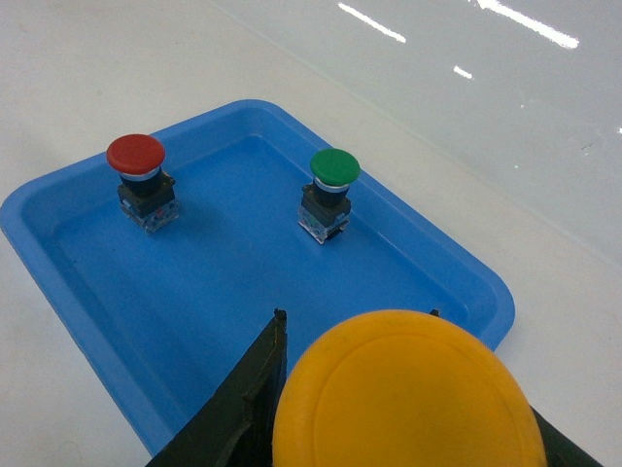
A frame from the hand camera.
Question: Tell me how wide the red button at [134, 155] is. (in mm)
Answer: I'd say 38 millimeters.

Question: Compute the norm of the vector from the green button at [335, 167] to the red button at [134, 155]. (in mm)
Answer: I'd say 143 millimeters.

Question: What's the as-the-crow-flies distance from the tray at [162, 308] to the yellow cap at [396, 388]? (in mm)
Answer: 253 millimeters

